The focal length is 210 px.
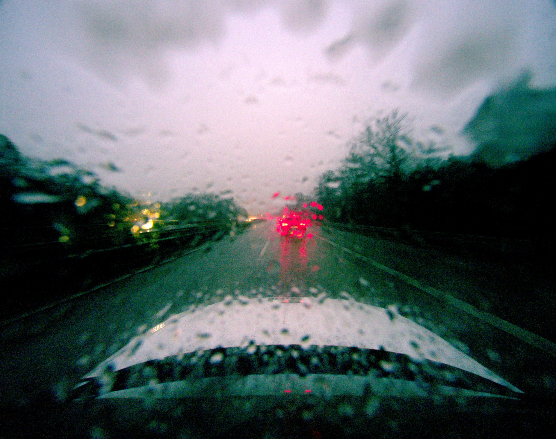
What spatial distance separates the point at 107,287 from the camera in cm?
488

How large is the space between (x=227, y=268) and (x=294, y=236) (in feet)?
25.5

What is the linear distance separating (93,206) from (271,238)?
39055mm

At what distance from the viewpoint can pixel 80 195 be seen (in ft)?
115

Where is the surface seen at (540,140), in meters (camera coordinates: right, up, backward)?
(10.56, 3.11, -8.49)

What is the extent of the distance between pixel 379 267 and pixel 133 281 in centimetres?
674

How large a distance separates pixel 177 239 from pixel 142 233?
2722mm

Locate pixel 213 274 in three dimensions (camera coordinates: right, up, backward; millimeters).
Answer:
(-1881, -1547, -5745)

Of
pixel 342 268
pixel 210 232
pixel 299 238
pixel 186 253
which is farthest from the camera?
pixel 210 232

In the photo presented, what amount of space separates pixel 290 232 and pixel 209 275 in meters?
8.22

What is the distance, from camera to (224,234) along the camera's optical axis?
19.6 m

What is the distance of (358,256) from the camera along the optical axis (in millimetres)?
8141

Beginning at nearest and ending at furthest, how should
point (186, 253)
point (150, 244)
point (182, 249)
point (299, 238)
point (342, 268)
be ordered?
point (342, 268) → point (186, 253) → point (150, 244) → point (182, 249) → point (299, 238)

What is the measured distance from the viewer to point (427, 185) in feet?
53.8

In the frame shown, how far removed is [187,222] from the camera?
45.8 ft

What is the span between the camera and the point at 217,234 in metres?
18.3

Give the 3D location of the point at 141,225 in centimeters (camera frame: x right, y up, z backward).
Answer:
(-625, -31, -927)

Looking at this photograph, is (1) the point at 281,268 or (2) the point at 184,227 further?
(2) the point at 184,227

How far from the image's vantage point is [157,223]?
420 inches

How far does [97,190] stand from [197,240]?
35.3 meters

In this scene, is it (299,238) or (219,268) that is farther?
(299,238)

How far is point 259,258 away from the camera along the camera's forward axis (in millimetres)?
8038

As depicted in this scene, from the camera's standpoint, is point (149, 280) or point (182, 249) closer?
point (149, 280)
